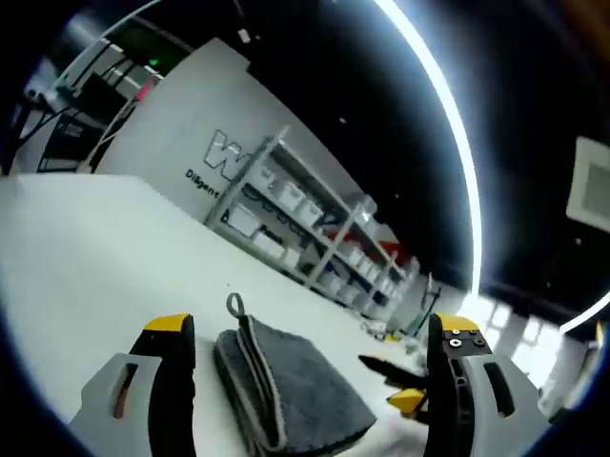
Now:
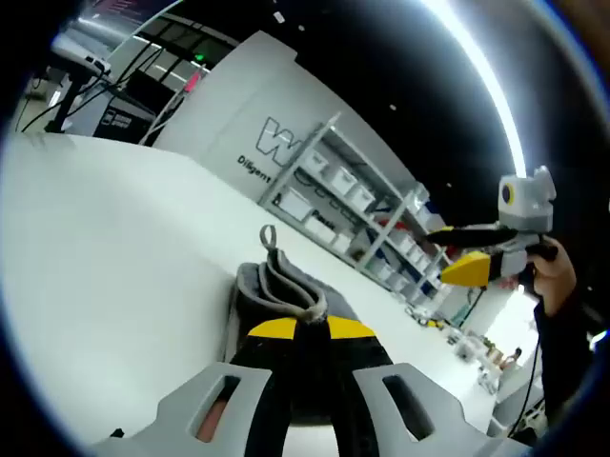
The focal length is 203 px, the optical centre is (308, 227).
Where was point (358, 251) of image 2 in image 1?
[308, 265]
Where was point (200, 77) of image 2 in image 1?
[153, 85]
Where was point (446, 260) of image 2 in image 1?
[396, 269]
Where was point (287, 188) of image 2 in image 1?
[235, 203]
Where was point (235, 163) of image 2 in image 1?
[184, 177]
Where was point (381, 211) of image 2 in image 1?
[329, 224]
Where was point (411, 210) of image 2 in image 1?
[359, 223]
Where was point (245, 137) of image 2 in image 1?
[193, 150]
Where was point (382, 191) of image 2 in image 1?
[330, 204]
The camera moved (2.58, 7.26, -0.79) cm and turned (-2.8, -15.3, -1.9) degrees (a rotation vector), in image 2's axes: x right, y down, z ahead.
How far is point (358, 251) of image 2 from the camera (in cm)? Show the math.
Same point in image 1: (308, 265)
Lens distortion: small
Corrected for the turn = (308, 265) rotated by (2.8, 15.3, 1.9) degrees = (362, 257)
Disparity in y = 257 - 251 = 6 px, too small to triangulate
Depth ≈ 329.7 cm
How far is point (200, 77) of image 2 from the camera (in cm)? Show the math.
Same point in image 1: (153, 85)
Lens distortion: too large to triangulate
Depth ≈ 173.3 cm
